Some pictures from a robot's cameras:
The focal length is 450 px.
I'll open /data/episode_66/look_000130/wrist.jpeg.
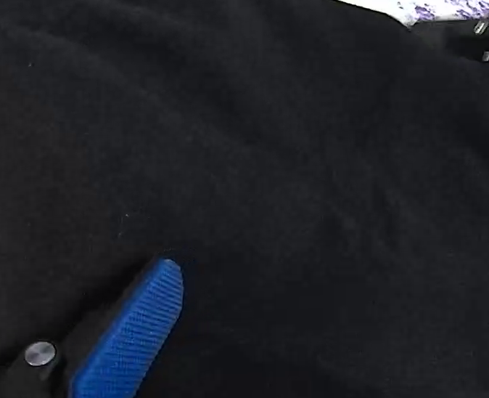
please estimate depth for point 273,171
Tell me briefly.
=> Close to 14.5 centimetres.
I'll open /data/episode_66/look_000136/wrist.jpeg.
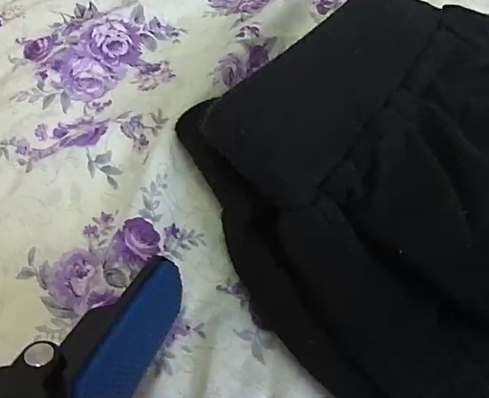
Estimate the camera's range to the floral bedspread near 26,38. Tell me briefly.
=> 18.3 centimetres.
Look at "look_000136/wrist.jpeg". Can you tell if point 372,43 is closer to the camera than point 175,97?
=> yes
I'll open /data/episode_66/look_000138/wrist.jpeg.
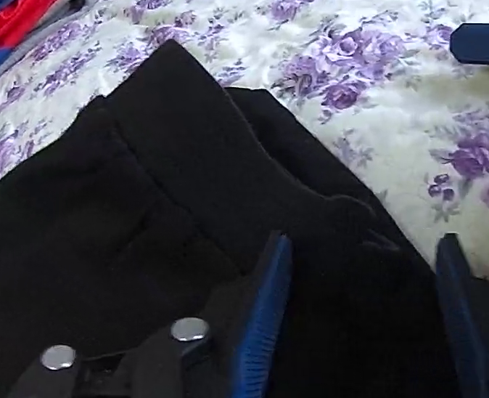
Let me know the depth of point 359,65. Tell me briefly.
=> Depth: 21.1 centimetres.
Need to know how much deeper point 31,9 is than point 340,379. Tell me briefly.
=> 31.1 centimetres behind.
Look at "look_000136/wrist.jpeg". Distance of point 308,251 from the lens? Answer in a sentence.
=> Its depth is about 11.1 centimetres.
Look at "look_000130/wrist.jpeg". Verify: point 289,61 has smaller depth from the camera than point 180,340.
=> no
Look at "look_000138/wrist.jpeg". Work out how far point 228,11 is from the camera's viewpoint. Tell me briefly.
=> Roughly 30.5 centimetres from the viewpoint.
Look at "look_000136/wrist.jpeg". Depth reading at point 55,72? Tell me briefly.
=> Roughly 16.8 centimetres.
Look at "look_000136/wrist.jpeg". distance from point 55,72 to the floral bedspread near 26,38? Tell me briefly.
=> About 3.6 centimetres apart.
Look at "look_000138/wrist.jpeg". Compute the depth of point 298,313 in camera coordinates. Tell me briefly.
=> About 12.5 centimetres.
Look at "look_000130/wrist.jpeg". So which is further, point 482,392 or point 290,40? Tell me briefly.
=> Looks like point 290,40.
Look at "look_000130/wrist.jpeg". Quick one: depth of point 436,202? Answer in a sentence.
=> The depth is 15.9 centimetres.
